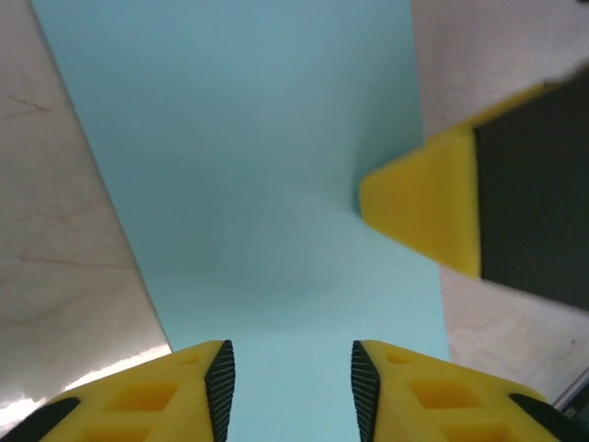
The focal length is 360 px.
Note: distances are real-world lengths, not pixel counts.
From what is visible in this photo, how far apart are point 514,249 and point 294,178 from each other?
0.081 m

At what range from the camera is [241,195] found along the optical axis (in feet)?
0.423

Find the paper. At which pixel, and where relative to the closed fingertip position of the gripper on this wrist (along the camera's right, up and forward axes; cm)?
(258, 138), offset (-1.2, 6.5, 3.8)

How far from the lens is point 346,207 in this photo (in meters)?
0.157

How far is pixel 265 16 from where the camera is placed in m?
0.127

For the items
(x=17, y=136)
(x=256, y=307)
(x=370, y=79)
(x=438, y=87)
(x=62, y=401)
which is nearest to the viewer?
(x=62, y=401)

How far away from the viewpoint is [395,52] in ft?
0.540

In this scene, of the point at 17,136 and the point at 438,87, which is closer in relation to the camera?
the point at 17,136

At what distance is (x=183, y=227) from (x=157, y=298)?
0.079 feet

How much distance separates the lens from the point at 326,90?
14.5 centimetres

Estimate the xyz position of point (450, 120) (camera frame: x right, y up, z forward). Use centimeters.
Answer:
(8.6, 5.5, 19.3)

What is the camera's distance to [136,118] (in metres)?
0.108

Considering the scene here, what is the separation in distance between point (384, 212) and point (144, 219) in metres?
0.073

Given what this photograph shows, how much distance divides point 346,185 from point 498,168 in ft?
0.265

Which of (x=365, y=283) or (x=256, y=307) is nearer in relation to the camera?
(x=256, y=307)

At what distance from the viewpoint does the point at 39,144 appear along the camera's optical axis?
3.75 inches

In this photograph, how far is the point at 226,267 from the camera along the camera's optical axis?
5.06 inches

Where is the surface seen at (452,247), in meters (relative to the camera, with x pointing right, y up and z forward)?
(0.040, -0.006, 0.088)
